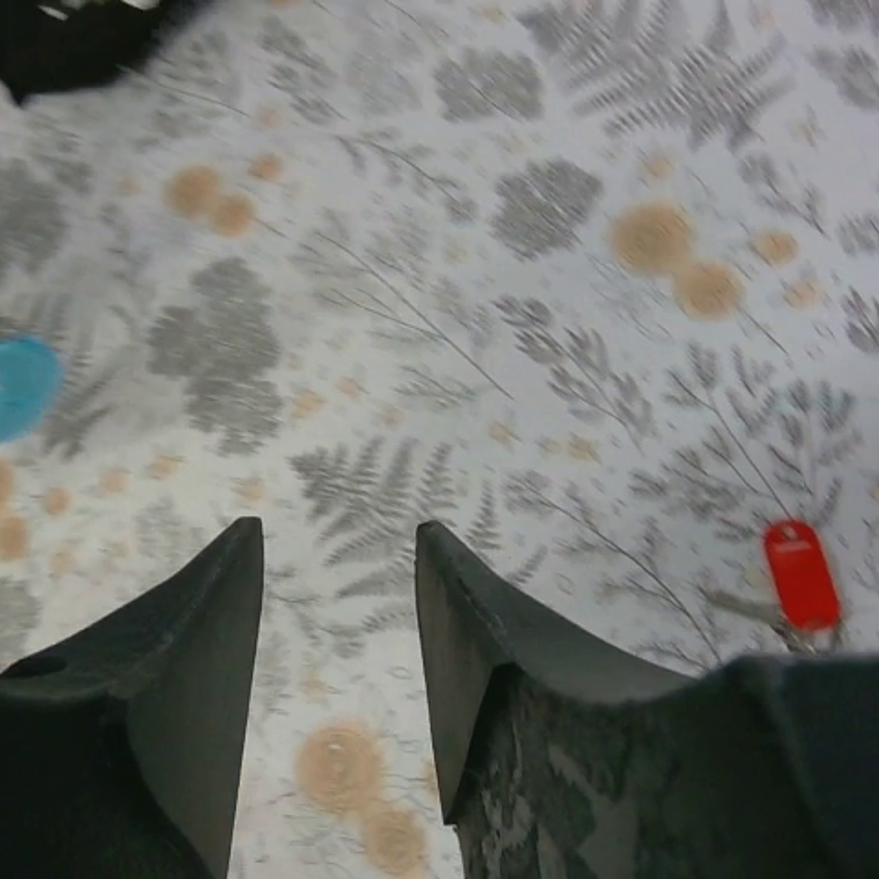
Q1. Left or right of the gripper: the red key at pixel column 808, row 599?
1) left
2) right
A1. 2) right

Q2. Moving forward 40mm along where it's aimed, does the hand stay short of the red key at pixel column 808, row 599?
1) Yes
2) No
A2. 1) Yes

